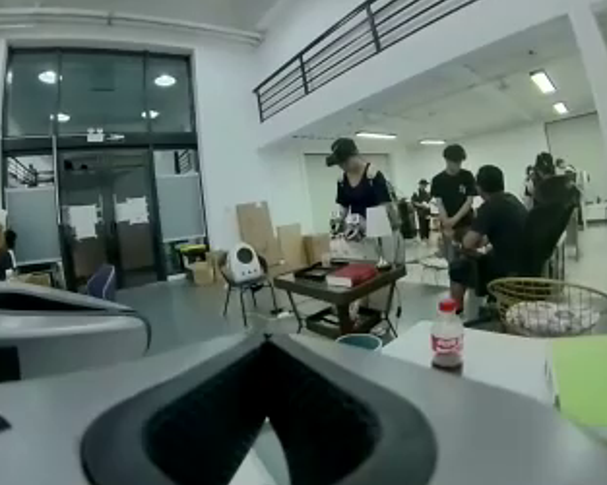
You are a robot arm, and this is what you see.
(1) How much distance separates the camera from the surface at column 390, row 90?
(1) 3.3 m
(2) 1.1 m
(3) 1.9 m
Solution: 1
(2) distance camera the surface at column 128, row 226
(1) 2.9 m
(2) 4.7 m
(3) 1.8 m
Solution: 2
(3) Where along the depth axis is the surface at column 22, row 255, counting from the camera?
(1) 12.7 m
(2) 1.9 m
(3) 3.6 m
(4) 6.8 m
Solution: 3
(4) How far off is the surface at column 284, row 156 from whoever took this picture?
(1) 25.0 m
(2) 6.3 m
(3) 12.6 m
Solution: 2
